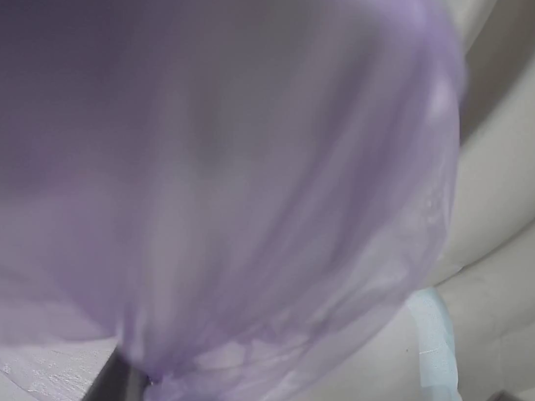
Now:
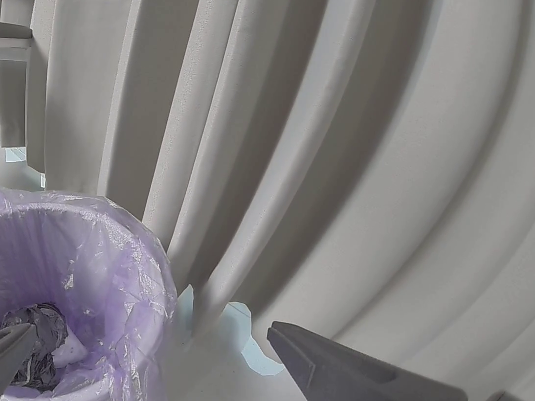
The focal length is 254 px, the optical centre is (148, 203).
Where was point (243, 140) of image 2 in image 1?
out of view
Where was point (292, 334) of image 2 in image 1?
on the gripper
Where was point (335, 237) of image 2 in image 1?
out of view
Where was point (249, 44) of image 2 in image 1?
out of view
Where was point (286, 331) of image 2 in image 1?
on the gripper
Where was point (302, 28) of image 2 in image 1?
out of view
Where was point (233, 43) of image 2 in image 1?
out of view
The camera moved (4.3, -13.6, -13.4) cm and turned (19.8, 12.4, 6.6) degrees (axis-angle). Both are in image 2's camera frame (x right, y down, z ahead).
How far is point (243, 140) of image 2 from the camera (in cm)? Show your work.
Same point in image 1: out of view, so can't triangulate
Depth ~ 29.6 cm
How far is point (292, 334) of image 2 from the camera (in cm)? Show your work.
Same point in image 1: it moves with the camera, so can't triangulate
Depth ~ 7.8 cm
